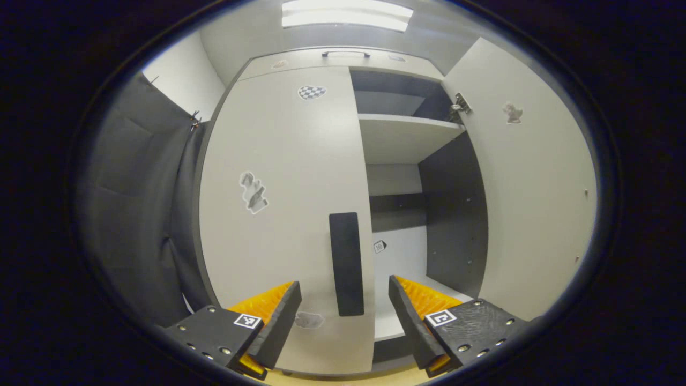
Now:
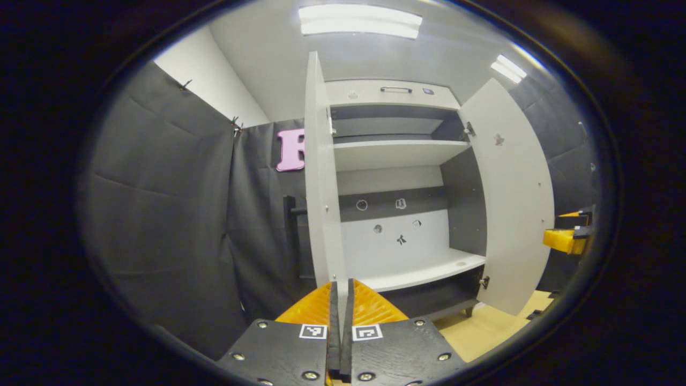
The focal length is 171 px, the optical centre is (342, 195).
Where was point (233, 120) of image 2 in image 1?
[193, 114]
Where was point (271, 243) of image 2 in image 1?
hidden
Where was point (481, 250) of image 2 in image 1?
[471, 287]
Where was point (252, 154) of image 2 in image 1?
[199, 150]
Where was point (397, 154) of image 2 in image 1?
hidden
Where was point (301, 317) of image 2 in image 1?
on the gripper
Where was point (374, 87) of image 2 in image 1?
[317, 53]
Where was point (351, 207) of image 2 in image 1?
hidden
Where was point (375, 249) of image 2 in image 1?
hidden
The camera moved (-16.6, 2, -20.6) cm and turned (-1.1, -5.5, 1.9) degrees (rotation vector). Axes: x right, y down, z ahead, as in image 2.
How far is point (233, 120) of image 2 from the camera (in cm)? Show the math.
Same point in image 1: (193, 114)
Lens distortion: too large to triangulate
Depth by eye ≈ 101.7 cm
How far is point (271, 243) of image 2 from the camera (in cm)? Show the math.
Same point in image 1: hidden, so can't triangulate
Depth by eye ≈ 90.4 cm
